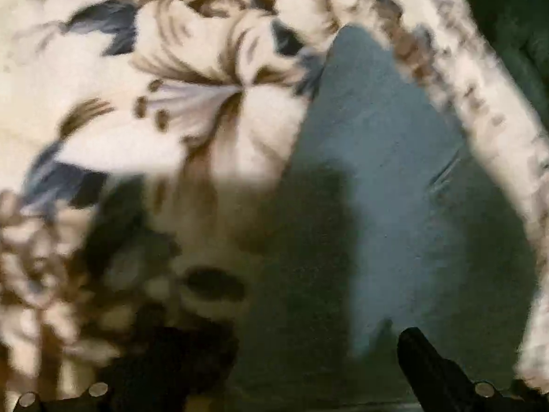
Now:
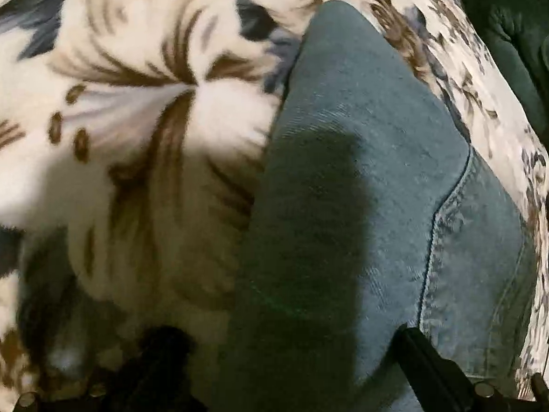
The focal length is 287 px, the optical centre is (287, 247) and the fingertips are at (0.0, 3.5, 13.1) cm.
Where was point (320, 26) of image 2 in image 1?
[338, 49]
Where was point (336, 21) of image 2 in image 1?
[351, 40]
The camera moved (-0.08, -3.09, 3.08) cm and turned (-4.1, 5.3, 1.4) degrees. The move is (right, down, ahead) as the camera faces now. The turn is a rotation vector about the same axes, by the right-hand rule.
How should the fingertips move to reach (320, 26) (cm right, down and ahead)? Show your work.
Same point in image 1: (338, 49)
Lens distortion: too large to triangulate
Estimated depth ~ 12.0 cm
Right of the camera ~ 1.8 cm
Down from the camera ~ -11.8 cm
From the fingertips = (right, down, depth) - fingertips = (1.8, -11.8, 12.0) - (0.0, 3.5, 13.1) = (1.8, -15.3, -1.1) cm
Would closing now pinch that exact spot? no
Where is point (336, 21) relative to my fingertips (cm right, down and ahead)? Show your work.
Same point in image 1: (351, 40)
Lens distortion: too large to triangulate
Estimated depth ~ 11.9 cm
Right of the camera ~ 2.7 cm
Down from the camera ~ -12.3 cm
From the fingertips = (right, down, depth) - fingertips = (2.7, -12.3, 11.9) - (0.0, 3.5, 13.1) = (2.7, -15.8, -1.2) cm
Would closing now pinch that exact spot? no
